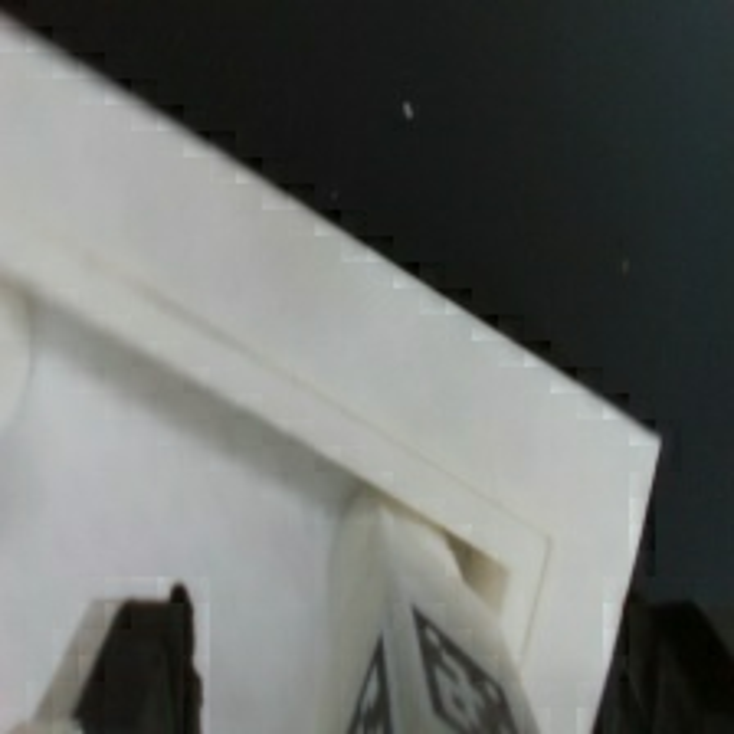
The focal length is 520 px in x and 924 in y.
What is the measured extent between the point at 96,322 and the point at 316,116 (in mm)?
58

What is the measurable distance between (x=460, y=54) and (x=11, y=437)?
0.128 meters

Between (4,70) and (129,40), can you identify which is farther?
(129,40)

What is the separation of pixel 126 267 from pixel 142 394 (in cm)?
3.4

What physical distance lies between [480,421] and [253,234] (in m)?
0.053

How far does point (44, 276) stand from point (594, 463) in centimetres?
11.8

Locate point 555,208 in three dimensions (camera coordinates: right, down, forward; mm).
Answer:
(49, -23, 139)

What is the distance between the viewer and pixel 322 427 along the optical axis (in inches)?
4.37

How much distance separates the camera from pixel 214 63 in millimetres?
130

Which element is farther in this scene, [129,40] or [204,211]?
[129,40]

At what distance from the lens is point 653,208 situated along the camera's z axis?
0.463ft

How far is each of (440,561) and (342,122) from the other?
6.7 cm

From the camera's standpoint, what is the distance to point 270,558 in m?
0.140

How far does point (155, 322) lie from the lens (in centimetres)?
10.7

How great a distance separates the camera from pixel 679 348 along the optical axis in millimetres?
145

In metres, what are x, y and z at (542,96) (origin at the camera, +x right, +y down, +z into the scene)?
(0.045, -0.039, 0.137)

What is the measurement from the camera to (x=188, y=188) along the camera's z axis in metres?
0.105

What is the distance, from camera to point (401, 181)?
13.6 cm

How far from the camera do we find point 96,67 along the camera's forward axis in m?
0.128

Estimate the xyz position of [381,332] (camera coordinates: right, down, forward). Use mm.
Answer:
(2, -3, 110)
